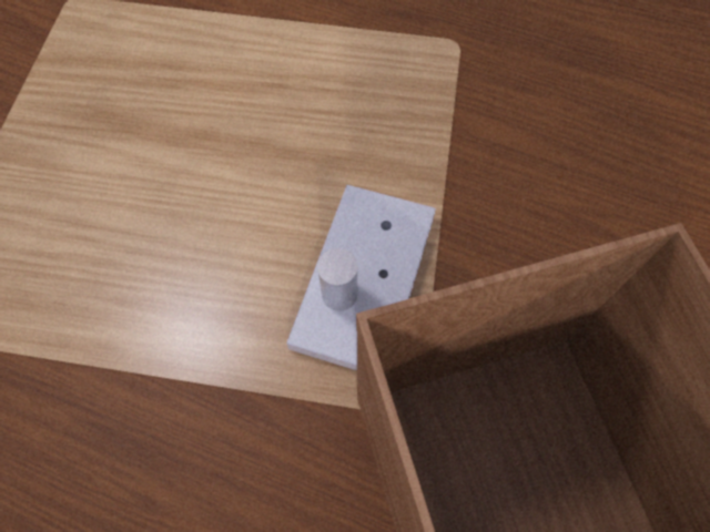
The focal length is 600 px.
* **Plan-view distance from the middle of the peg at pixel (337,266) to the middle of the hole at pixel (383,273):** 2.5 centimeters
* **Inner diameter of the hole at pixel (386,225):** 0.6 centimeters
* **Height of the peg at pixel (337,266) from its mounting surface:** 3.4 centimeters
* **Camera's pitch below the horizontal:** 65°
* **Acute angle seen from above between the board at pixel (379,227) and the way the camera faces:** 18°
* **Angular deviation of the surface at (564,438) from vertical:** 90°
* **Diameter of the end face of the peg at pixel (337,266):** 1.8 centimeters
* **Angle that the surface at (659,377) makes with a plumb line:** 0°
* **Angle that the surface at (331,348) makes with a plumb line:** 90°
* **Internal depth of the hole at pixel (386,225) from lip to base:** 0.7 centimeters
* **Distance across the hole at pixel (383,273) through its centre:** 0.5 centimeters
